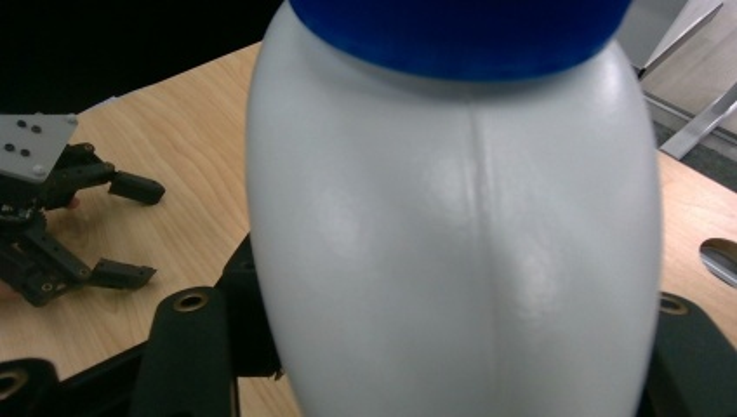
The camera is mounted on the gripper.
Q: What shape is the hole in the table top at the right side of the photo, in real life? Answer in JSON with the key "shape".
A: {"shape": "round"}
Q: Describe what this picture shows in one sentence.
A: A white plastic container with a blue top is held close to the camera between black gripper fingers, above a wooden table with another black robot gripper on the left.
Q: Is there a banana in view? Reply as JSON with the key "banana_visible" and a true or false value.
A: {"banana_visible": false}
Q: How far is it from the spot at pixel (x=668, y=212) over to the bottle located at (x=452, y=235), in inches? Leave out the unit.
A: 15.4
